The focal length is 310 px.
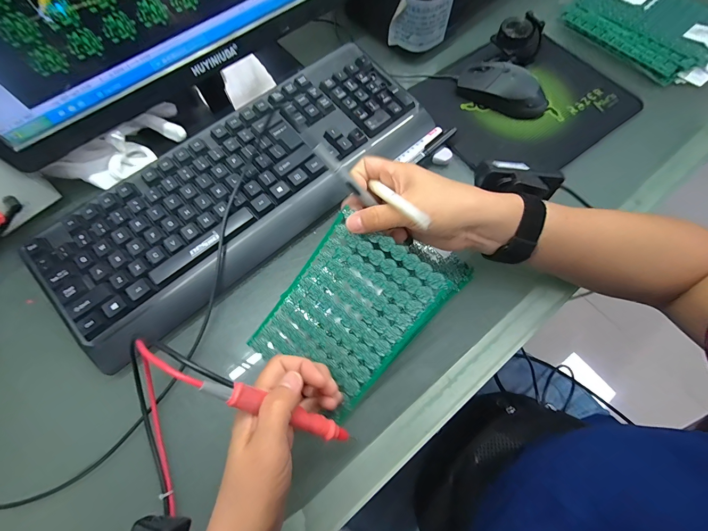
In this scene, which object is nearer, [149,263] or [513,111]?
[149,263]

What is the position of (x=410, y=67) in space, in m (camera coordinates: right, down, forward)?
(0.082, -0.287, 0.450)

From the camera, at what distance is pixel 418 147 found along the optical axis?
1.209 feet

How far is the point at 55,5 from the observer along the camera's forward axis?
0.25 meters

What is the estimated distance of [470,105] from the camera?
408mm

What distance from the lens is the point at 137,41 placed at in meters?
0.30

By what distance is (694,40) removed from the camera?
42.5 centimetres

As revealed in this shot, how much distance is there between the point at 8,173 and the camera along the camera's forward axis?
314mm

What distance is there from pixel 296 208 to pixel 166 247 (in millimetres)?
134

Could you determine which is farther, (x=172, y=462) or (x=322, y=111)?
(x=322, y=111)

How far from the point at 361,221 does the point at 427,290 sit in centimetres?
8.2

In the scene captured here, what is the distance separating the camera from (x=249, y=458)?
19.1 cm

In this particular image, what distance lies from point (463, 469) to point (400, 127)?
0.40m

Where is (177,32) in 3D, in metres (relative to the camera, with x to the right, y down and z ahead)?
(-0.177, -0.234, 0.310)

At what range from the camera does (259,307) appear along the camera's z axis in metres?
0.32

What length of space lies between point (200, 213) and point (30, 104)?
0.17 metres

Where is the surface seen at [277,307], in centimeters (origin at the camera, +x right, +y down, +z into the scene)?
(-7.4, 4.0, 29.9)

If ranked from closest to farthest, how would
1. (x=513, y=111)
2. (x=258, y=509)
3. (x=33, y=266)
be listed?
1. (x=258, y=509)
2. (x=33, y=266)
3. (x=513, y=111)

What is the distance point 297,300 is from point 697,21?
2.196ft

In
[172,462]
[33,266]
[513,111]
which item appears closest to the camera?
[172,462]

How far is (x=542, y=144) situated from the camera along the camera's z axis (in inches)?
15.49

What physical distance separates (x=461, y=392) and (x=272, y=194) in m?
0.27

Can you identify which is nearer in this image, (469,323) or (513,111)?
(469,323)
